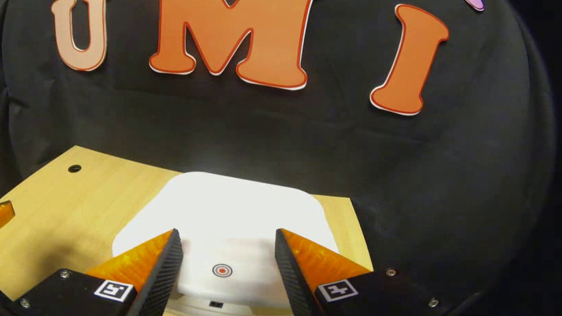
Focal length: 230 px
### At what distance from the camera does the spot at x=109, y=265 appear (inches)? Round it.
Approx. 3 inches.

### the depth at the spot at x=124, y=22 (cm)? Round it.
Approx. 28 centimetres.

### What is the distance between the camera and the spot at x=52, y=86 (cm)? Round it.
Approx. 37 centimetres.

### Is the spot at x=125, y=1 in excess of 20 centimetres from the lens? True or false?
True.

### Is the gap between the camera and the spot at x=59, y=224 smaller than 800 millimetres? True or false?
True.

